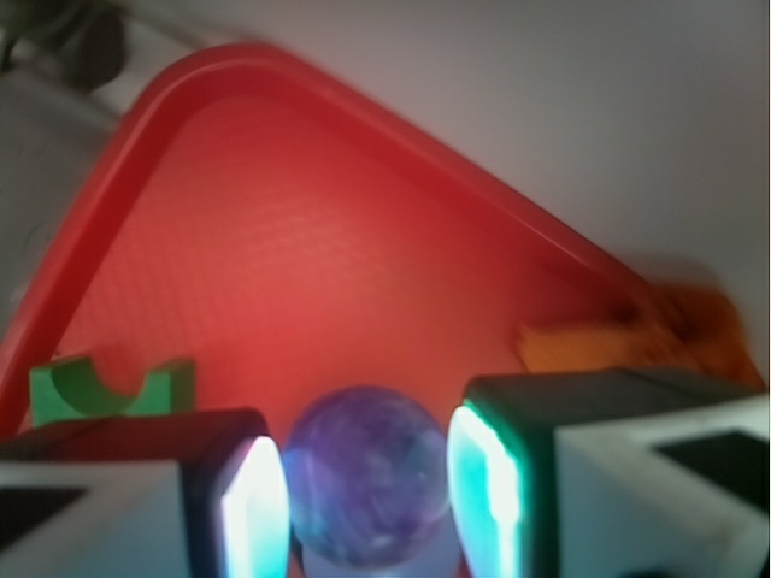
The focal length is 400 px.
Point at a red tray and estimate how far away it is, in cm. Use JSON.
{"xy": [301, 266], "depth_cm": 18.1}
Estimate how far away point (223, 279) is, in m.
0.18
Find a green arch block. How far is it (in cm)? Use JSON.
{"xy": [105, 393], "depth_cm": 17.2}
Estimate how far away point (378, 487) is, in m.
0.17
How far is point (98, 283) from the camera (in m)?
0.17
